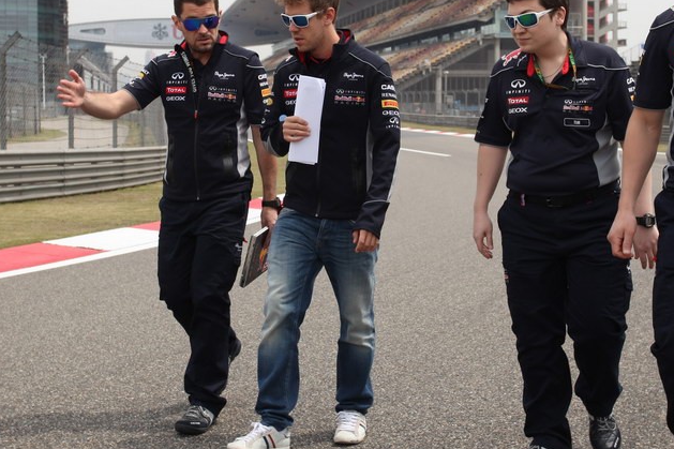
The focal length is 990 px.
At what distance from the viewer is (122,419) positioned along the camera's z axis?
13.5 feet

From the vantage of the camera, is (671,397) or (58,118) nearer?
(671,397)

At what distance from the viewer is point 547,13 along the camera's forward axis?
3.60m

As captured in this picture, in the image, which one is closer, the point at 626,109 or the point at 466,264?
the point at 626,109

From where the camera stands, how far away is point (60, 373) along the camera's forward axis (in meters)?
4.79

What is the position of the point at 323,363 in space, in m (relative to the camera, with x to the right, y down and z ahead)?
(-0.07, 0.69, 5.03)

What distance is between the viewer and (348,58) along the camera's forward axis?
12.8 feet

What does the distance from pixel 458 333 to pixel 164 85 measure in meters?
2.36

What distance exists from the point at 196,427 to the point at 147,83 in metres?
1.45

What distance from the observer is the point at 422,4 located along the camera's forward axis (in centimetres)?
7587

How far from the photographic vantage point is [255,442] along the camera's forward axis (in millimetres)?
3664

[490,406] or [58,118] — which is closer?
[490,406]

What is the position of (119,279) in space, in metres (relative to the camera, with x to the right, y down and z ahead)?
(-1.63, 0.41, 7.50)

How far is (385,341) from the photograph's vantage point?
5471 mm

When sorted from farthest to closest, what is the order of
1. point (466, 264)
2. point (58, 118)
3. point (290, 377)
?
point (58, 118), point (466, 264), point (290, 377)

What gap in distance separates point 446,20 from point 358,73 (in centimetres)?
6197

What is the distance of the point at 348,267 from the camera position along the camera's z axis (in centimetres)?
394

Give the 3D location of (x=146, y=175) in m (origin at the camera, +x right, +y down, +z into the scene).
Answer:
(-3.25, -0.84, 16.89)

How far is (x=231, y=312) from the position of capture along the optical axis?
6337mm

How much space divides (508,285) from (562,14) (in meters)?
1.03

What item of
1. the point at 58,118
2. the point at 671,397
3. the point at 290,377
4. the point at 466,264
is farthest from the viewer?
the point at 58,118

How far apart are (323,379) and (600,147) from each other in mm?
1833

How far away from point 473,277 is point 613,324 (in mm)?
4091
